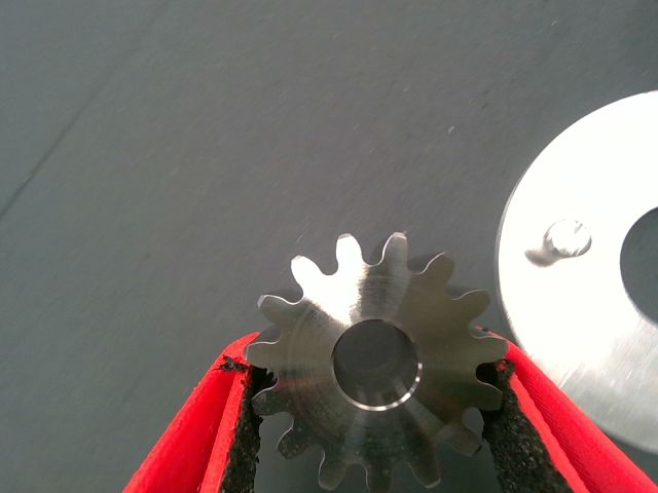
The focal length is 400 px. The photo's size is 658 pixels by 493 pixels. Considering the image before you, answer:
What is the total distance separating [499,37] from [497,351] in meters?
0.146

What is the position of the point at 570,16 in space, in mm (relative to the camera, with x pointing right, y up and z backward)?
(98, 93, -162)

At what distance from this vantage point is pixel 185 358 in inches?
6.73

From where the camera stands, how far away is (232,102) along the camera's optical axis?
0.579 ft

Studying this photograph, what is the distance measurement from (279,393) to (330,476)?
0.018 metres

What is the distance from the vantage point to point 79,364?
0.577ft

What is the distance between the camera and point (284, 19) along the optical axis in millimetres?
177

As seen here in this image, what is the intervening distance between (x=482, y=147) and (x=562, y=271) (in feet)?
0.190

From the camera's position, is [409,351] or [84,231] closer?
[409,351]

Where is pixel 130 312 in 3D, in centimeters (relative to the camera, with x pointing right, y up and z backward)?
(-9.1, -3.2, -17.5)

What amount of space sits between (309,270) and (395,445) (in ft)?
0.117

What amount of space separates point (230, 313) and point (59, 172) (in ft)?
0.351

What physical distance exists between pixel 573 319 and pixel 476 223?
5.1cm

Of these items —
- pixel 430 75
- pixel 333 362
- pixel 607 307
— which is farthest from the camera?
pixel 430 75

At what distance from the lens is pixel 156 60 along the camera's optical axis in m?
0.183

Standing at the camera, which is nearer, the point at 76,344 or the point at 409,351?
the point at 409,351

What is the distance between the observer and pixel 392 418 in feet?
0.235

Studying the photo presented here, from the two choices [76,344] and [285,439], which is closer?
[285,439]

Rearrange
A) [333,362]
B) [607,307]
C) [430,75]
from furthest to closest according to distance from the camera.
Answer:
[430,75] > [607,307] > [333,362]

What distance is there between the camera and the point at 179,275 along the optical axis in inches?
6.83

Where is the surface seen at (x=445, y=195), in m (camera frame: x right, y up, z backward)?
(0.045, 0.019, -0.162)

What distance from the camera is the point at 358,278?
0.238 ft

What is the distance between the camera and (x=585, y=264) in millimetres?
149
